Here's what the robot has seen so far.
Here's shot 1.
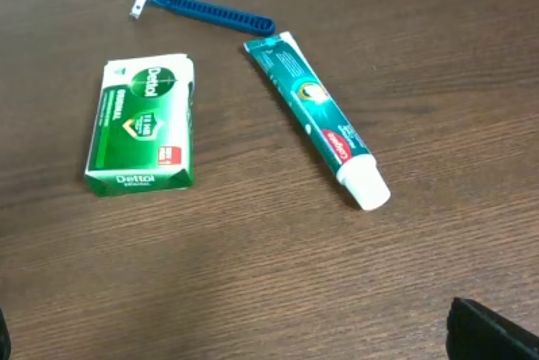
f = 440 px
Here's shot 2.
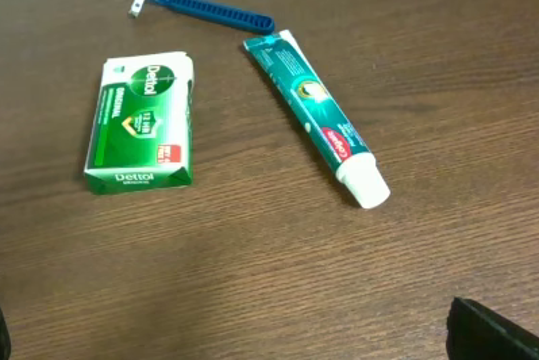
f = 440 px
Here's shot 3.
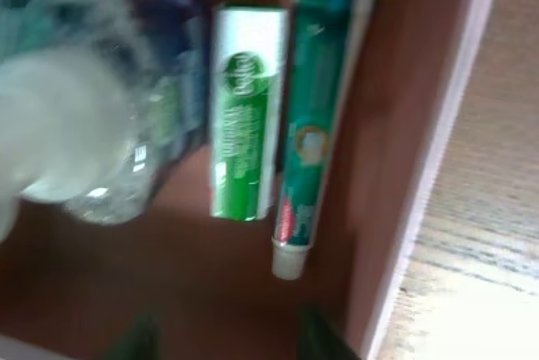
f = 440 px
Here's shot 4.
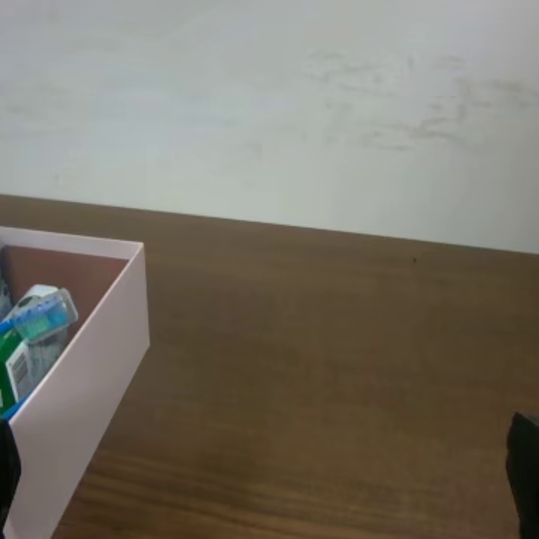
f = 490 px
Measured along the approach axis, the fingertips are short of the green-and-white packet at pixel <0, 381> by 16.8 centimetres.
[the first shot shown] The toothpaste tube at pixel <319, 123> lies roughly 17.5 centimetres from the fingertips.
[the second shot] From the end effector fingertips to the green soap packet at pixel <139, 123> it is 17.0 centimetres.
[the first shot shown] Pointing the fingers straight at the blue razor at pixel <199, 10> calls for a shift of 1.5 centimetres to the left and 4.1 centimetres up.
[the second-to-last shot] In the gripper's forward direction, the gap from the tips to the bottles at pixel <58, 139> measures 3.2 centimetres.
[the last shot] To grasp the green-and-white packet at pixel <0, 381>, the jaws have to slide left.
